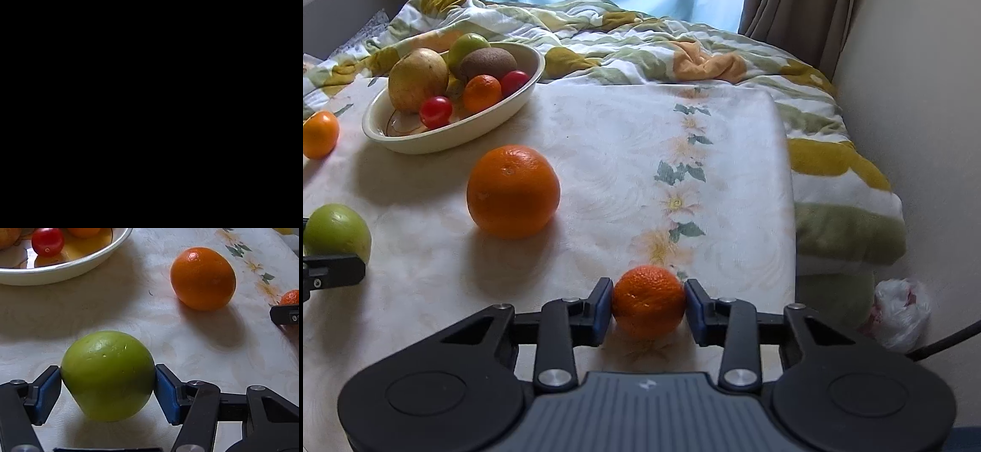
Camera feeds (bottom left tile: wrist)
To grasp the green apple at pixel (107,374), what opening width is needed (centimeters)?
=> 4.3 centimeters
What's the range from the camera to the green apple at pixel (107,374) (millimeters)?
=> 123 millimeters
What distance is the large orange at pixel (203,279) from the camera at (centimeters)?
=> 21.4 centimeters
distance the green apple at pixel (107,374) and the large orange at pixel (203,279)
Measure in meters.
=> 0.129 meters
